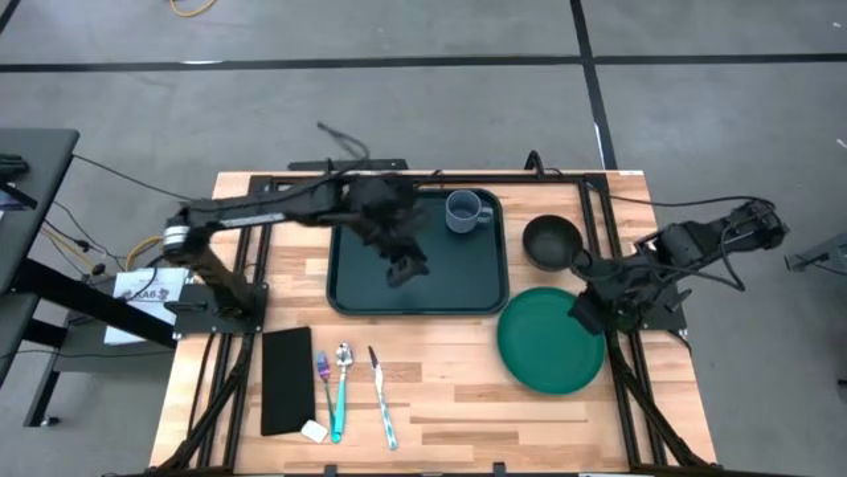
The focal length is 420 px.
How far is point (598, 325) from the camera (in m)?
0.719
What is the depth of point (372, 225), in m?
0.699
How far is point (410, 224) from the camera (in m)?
0.709
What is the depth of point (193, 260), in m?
0.683
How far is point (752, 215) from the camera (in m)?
0.694
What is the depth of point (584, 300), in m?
0.742
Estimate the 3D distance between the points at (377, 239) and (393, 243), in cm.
3.0
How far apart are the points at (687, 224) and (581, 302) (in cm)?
20.7
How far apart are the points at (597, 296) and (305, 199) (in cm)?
53.8
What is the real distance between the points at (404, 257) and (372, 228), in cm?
7.2
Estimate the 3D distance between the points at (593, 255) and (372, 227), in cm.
41.0
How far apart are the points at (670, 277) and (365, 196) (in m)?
0.485
